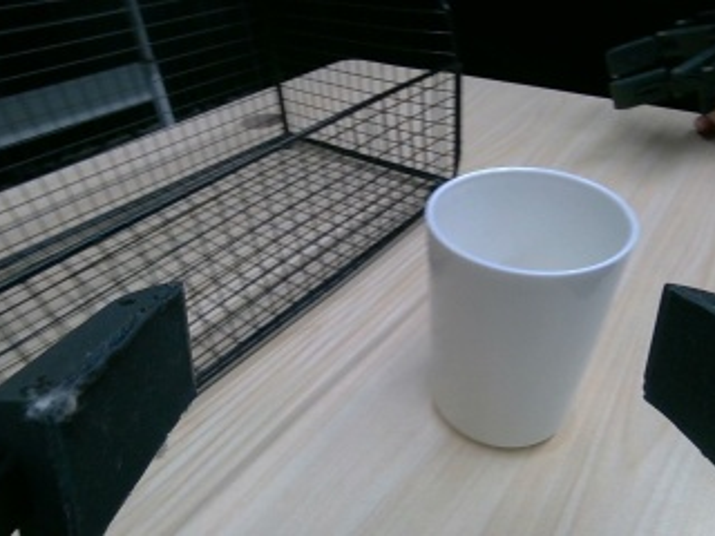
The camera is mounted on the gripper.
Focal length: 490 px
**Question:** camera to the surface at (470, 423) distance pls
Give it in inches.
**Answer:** about 8.0 in

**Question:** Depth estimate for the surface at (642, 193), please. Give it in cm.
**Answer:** about 36.8 cm

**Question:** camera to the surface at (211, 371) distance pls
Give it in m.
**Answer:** about 0.249 m

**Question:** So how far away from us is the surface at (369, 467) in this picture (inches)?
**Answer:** about 8.1 in

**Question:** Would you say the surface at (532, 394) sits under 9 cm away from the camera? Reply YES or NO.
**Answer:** NO

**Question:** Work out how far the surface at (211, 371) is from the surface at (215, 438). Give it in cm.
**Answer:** about 3.7 cm

